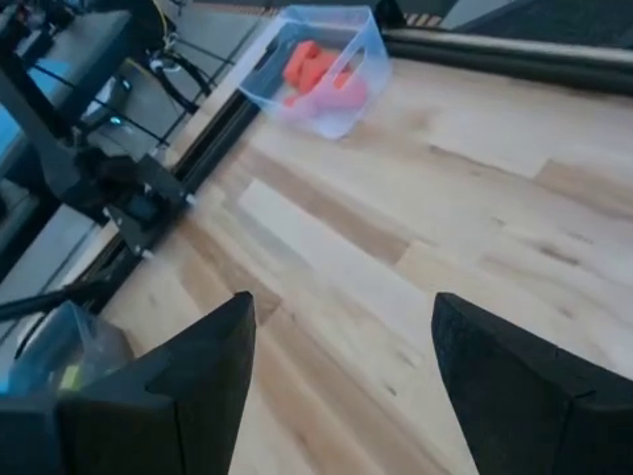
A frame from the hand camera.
<question>What's the depth to the spot at pixel (268, 131)?
a. 281mm b. 629mm c. 188mm d. 421mm</question>
<answer>b</answer>
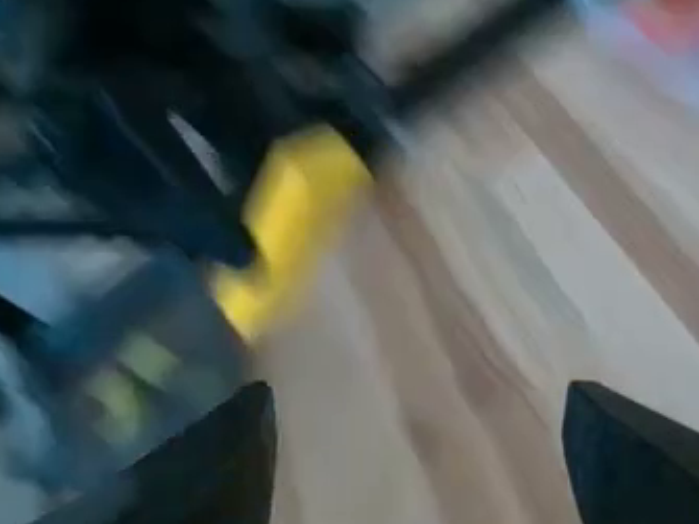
<question>What's the depth to the spot at pixel (184, 497)?
a. 66mm b. 562mm c. 276mm d. 135mm</question>
<answer>a</answer>
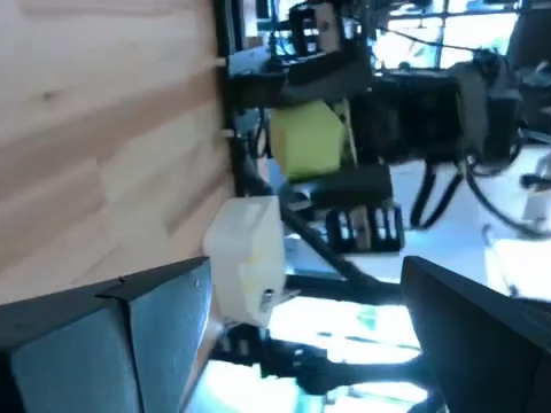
<question>What's the depth to the spot at pixel (90, 250)?
a. 682mm b. 328mm c. 76mm d. 158mm</question>
<answer>b</answer>
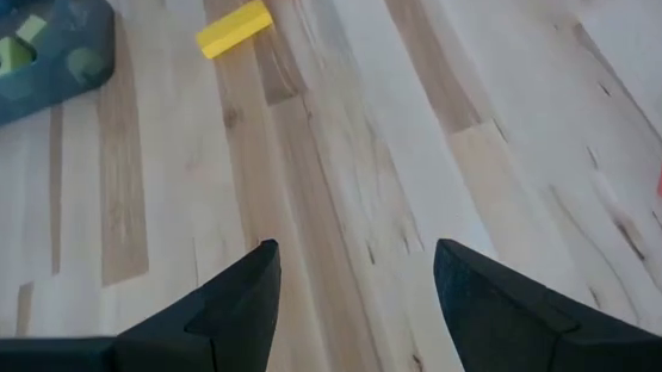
<question>What's the depth to the spot at pixel (364, 264)?
a. 137mm b. 281mm</question>
<answer>b</answer>
